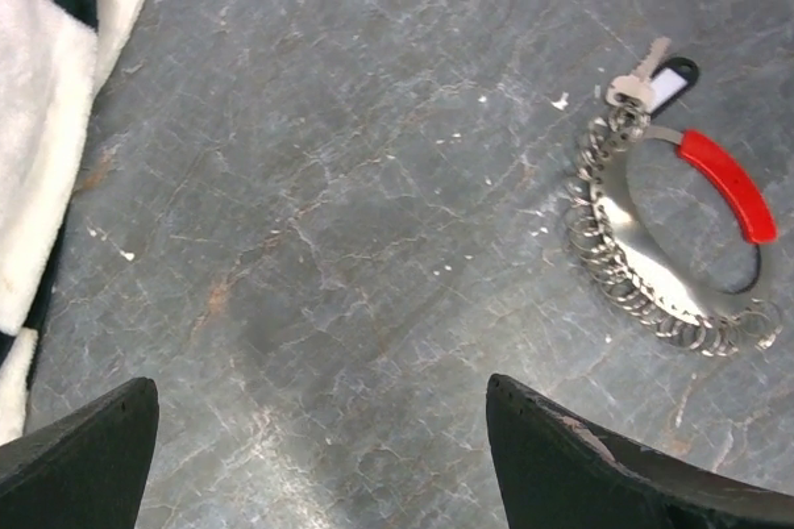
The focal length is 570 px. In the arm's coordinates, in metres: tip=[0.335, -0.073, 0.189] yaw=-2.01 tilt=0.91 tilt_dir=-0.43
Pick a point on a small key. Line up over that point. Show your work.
Small key: at (630, 86)
Going straight down, the gripper lands at: (324, 358)
Offset right in the image: about 0.180 m
Offset up in the image: about 0.158 m
Image right, in the arm's axes = (cos(yaw), sin(yaw)) = (cos(-2.01), sin(-2.01)) = (-0.425, -0.905)
Image up, in the arm's axes = (-sin(yaw), cos(yaw)) = (0.905, -0.425)
Move = offset right * image right + offset up * image up = 0.180 * (-0.425, -0.905) + 0.158 * (0.905, -0.425) = (0.066, -0.230) m
New position = tip + move = (0.335, -0.073) + (0.066, -0.230) = (0.401, -0.303) m
Length of the move = sqrt(0.066^2 + (-0.230)^2) = 0.239 m
Lined up before the move (within 0.02 m)? 0.239 >= 0.02, so no
